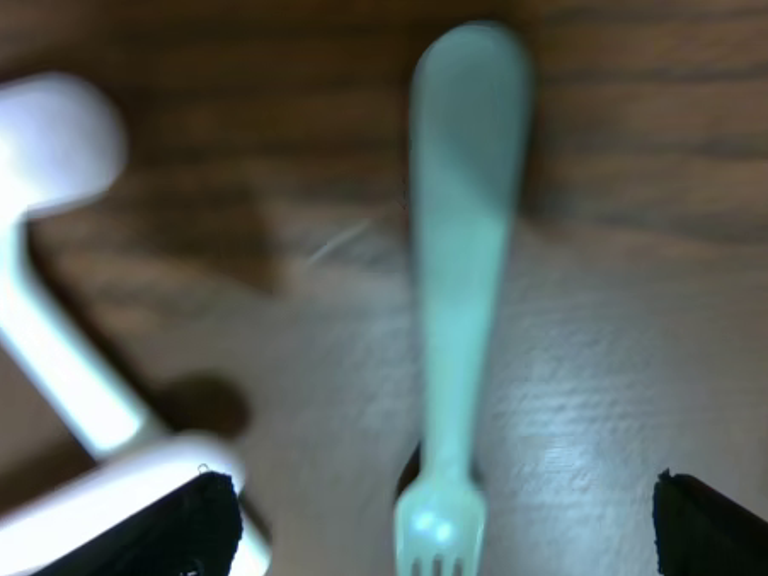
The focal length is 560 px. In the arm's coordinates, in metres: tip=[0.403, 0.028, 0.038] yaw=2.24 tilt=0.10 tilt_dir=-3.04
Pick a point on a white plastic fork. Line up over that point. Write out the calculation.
White plastic fork: pixel (472, 77)
Spot straight below the gripper: (426, 374)
Offset right in the picture: about 0.008 m
Offset up in the picture: about 0.069 m
Picture right, in the arm's axes = (cos(yaw), sin(yaw)) = (cos(2.24), sin(2.24)) = (-0.620, 0.784)
Picture up, in the arm's axes = (-sin(yaw), cos(yaw)) = (-0.784, -0.620)
Move = offset right * picture right + offset up * picture up = 0.008 * (-0.620, 0.784) + 0.069 * (-0.784, -0.620) = (-0.059, -0.037) m
Target = tip + move = (0.403, 0.028) + (-0.059, -0.037) = (0.344, -0.009) m
Length of the move = sqrt((-0.059)^2 + (-0.037)^2) = 0.070 m
Lined up before the move (within 0.02 m)? 0.070 >= 0.02, so no
